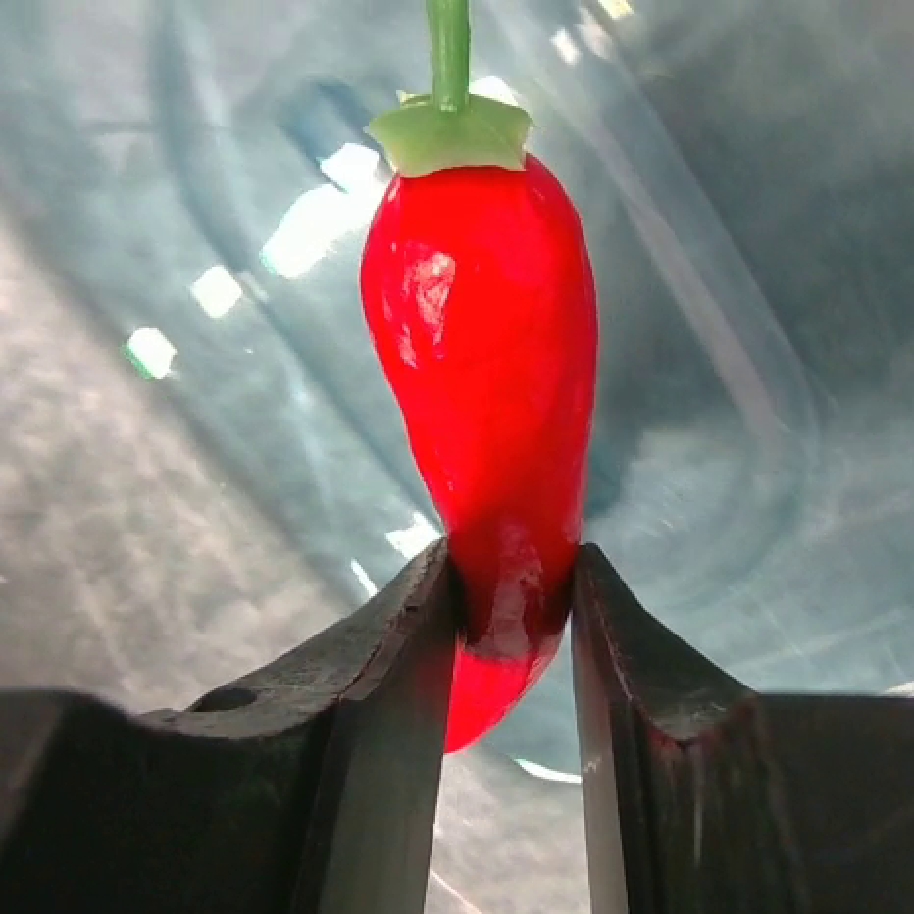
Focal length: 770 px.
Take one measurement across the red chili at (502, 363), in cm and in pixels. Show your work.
Physical size ≈ 2.8 cm
Edge pixels: (390, 385), (594, 346)
Size in the image = √((594 - 390)² + (385 - 346)²) = 208 px
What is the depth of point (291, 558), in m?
0.222
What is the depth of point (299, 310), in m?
0.183
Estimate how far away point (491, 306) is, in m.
0.095
